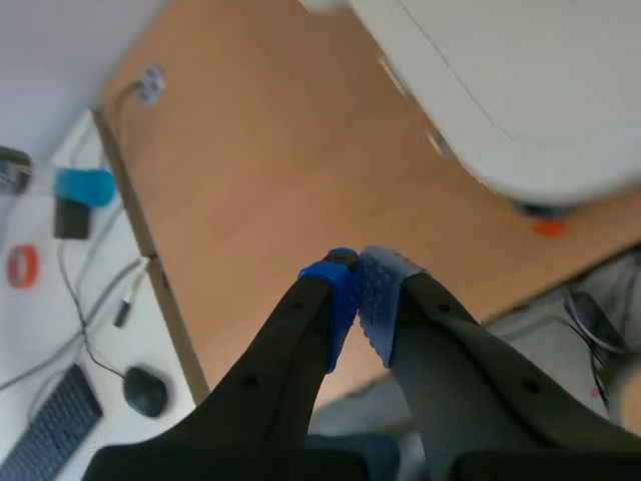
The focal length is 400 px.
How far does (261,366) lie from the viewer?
71mm

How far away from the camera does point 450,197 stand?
0.43 metres

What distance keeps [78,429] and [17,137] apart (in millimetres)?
595

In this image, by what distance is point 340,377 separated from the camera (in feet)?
1.63

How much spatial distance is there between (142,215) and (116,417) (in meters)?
0.37

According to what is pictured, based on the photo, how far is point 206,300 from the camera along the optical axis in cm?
60.6

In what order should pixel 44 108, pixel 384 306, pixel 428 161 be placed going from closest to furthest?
1. pixel 384 306
2. pixel 428 161
3. pixel 44 108

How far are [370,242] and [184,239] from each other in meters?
0.32

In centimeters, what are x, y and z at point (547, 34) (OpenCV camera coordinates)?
(11.1, -10.5, 19.2)

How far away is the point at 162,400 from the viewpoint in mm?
632

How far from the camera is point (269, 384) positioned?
0.07 meters

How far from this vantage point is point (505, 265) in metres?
0.39

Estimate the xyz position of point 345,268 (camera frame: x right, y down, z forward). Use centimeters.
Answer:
(0.6, 0.6, 11.2)

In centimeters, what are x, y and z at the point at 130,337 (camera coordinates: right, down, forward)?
(-33.6, 15.6, 68.4)

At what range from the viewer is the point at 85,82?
0.76 m

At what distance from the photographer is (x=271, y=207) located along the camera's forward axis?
54.5cm

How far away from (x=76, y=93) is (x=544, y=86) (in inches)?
33.86

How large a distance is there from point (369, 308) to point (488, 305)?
31.9 centimetres

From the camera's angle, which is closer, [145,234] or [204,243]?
[204,243]

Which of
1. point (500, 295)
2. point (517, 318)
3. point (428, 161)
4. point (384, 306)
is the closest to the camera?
point (384, 306)

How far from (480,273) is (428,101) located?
0.24 m

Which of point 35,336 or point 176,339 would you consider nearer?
point 176,339

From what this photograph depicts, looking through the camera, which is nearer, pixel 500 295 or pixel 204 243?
pixel 500 295
